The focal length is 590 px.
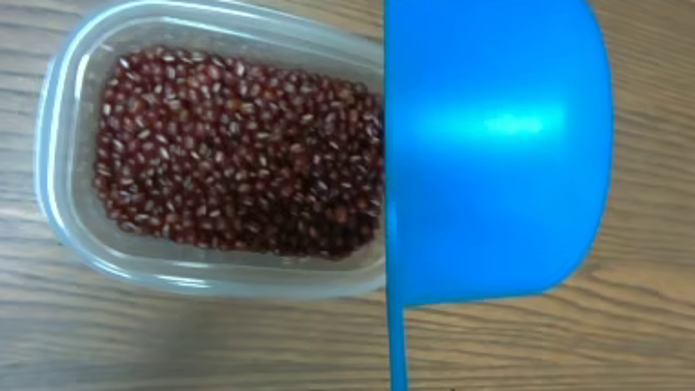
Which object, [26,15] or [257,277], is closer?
[257,277]

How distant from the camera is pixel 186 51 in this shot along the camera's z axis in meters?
0.28

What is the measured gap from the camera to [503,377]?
1.235 feet

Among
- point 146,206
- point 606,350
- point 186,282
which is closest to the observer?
point 186,282

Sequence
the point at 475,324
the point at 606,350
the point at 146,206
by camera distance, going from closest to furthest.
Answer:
the point at 146,206
the point at 475,324
the point at 606,350

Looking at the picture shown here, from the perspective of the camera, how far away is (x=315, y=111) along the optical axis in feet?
0.97

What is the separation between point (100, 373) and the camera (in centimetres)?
30.6

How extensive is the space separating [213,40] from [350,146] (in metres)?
0.08

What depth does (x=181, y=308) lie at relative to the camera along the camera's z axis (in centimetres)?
31.6

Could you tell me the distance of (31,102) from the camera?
29.4 centimetres

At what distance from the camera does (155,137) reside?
28.4cm

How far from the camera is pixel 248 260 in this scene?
0.937 feet

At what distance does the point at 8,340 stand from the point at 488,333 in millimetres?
262

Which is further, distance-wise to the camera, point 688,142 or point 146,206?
point 688,142

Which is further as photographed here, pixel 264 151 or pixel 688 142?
pixel 688 142

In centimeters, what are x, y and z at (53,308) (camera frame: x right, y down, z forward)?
(-14.0, 5.5, 29.9)

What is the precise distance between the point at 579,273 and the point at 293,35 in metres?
0.26

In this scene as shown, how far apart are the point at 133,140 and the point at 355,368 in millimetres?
174

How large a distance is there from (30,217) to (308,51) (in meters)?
0.15

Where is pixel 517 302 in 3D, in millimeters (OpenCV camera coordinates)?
(113, 71, 377)

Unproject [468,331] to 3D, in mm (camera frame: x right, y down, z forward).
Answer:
(77, 87, 367)

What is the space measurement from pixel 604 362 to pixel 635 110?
7.19 inches

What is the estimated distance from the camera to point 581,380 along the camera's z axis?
394mm
